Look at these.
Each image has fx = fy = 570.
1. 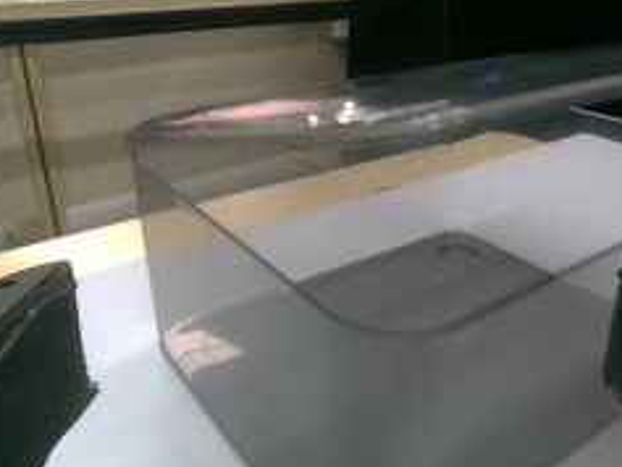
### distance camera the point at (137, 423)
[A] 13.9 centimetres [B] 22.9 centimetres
[B] 22.9 centimetres

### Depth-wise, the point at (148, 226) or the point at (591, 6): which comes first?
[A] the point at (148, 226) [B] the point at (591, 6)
[A] the point at (148, 226)

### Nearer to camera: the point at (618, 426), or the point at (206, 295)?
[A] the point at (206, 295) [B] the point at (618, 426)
[A] the point at (206, 295)

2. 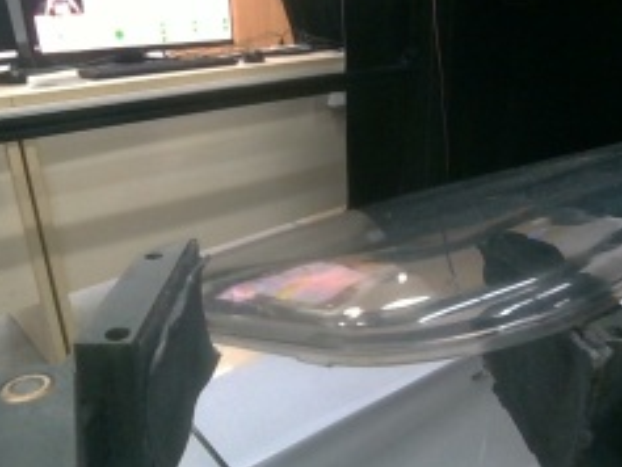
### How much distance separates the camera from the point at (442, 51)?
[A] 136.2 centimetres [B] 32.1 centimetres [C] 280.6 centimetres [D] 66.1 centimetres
[A] 136.2 centimetres

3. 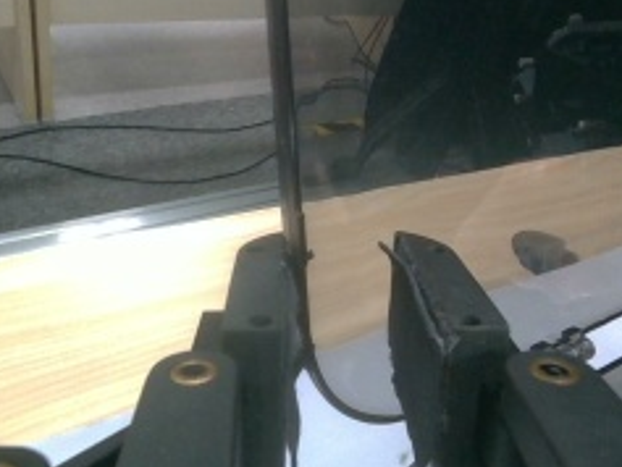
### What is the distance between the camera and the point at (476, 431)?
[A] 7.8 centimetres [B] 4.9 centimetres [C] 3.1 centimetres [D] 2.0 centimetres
[A] 7.8 centimetres

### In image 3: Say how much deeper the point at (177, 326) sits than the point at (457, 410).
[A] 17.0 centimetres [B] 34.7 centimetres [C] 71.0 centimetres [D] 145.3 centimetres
[A] 17.0 centimetres

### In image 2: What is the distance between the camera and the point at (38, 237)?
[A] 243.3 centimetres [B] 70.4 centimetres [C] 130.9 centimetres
[C] 130.9 centimetres

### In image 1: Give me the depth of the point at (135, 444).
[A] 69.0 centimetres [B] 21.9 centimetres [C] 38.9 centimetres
[B] 21.9 centimetres

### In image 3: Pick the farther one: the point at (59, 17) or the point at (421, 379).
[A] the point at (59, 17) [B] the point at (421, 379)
[A] the point at (59, 17)

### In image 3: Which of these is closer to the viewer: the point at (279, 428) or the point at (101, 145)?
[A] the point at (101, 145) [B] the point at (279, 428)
[B] the point at (279, 428)

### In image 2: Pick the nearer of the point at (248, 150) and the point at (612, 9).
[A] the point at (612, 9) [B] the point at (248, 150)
[A] the point at (612, 9)

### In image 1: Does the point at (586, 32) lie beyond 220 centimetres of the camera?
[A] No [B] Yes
[A] No

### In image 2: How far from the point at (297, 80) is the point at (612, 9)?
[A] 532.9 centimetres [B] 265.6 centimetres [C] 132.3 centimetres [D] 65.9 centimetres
[D] 65.9 centimetres

